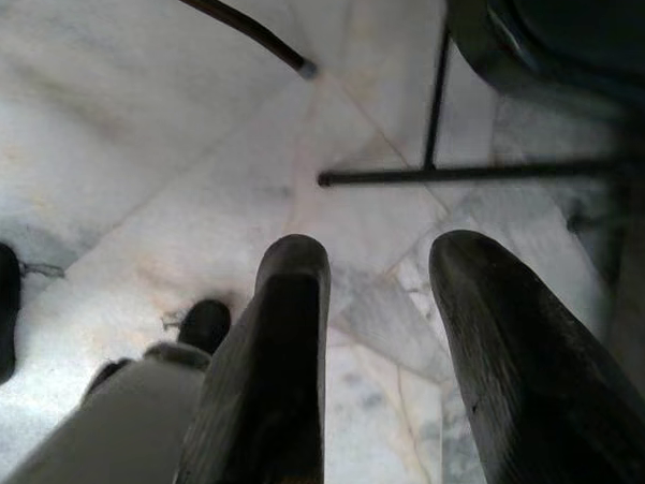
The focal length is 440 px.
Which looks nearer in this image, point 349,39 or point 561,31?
point 561,31

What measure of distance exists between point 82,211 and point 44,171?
7.2 cm

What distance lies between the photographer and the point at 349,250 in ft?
2.104

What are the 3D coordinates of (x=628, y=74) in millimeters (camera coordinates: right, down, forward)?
(190, -104, 270)

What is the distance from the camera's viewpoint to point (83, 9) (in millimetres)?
571

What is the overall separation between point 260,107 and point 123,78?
187 millimetres

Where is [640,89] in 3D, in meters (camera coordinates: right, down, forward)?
(0.199, -0.095, 0.273)

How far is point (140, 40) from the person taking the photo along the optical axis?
0.583 metres

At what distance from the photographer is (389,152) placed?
2.112 ft

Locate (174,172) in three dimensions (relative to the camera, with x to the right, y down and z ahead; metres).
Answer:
(-0.205, -0.097, 0.596)

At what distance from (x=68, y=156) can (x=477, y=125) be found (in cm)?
58.8

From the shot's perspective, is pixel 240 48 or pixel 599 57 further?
pixel 240 48

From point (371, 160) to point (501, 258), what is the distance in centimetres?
57.2

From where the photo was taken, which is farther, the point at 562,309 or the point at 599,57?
the point at 599,57

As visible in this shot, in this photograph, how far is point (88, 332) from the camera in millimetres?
584

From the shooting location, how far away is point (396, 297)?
2.168 ft

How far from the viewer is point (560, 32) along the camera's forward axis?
26.0 centimetres

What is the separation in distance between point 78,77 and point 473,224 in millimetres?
597

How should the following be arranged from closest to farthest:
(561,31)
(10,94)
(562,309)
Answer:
(562,309)
(561,31)
(10,94)

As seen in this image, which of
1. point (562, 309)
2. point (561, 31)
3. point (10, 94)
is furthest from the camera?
point (10, 94)

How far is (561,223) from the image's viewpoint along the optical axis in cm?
69.6

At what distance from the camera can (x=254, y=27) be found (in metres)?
0.558

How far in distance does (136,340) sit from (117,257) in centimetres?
11.8
